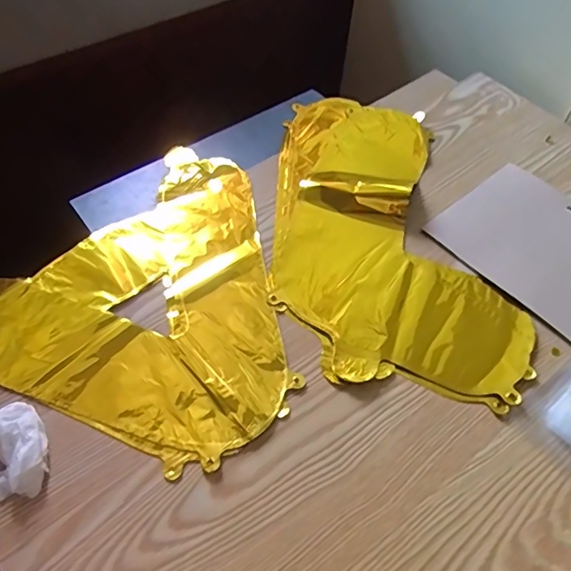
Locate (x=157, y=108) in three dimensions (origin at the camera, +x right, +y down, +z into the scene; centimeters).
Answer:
(-26.2, -36.0, 101.6)

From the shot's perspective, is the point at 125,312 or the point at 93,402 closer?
the point at 93,402

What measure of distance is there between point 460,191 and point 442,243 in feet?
0.302

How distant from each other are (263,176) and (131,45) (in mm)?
461

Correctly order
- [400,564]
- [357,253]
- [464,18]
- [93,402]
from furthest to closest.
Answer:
[464,18], [357,253], [93,402], [400,564]

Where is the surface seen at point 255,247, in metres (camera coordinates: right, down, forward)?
(-0.035, -0.042, 0.568)

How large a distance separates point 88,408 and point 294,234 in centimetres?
29.1

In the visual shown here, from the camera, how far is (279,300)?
53.3 centimetres

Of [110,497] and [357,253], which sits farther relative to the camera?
[357,253]

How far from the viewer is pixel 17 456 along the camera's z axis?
0.397m

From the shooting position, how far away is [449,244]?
596 mm

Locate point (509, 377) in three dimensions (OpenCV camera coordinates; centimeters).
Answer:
(20.3, 8.4, 49.2)

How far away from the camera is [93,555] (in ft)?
1.243

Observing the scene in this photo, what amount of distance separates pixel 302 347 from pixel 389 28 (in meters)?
0.836

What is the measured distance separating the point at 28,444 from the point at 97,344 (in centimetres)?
11.5

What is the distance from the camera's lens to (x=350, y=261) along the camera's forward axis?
1.870 feet

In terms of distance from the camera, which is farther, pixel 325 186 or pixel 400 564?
pixel 325 186

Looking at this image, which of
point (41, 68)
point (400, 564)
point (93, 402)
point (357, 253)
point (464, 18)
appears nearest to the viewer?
point (400, 564)

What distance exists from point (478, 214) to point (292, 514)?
15.68 inches

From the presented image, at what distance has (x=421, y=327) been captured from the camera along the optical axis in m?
0.521

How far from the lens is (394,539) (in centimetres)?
40.6

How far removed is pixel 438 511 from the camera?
421 mm

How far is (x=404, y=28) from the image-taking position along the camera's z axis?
106.9cm
